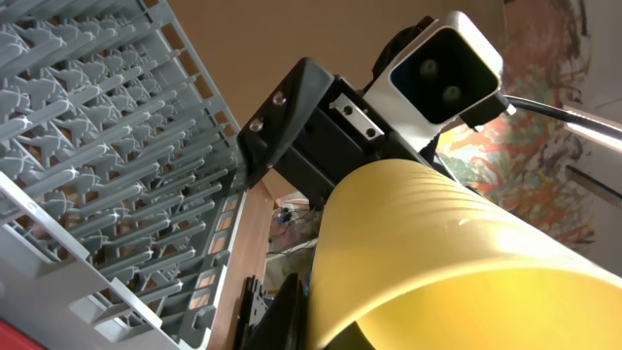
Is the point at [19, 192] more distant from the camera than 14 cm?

yes

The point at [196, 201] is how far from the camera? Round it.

Around 54 cm.

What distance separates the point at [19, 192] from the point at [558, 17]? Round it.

They're about 289 cm apart.

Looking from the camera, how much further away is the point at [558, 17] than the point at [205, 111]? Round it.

Close to 147 cm.

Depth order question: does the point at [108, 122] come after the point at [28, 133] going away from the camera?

yes

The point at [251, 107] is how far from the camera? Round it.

Maybe 91 cm.

